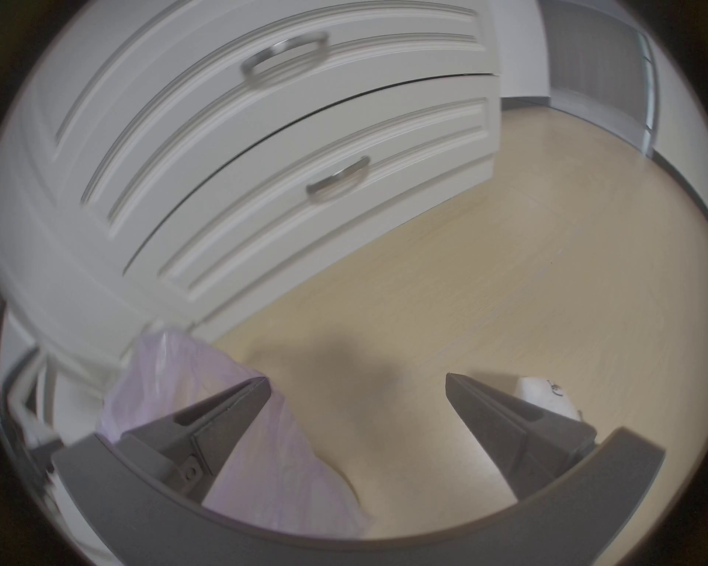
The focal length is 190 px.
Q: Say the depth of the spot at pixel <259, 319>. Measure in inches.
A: Approximately 15.2 in.
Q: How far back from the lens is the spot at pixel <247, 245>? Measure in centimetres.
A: Approximately 28.7 cm.
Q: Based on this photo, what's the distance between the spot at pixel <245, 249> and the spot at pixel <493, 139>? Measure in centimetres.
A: Approximately 55.9 cm.
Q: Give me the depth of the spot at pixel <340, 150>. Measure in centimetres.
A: Approximately 24.3 cm.
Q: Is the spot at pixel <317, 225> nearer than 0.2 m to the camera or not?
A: Nope.
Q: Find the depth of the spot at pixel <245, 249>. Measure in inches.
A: Approximately 11.4 in.
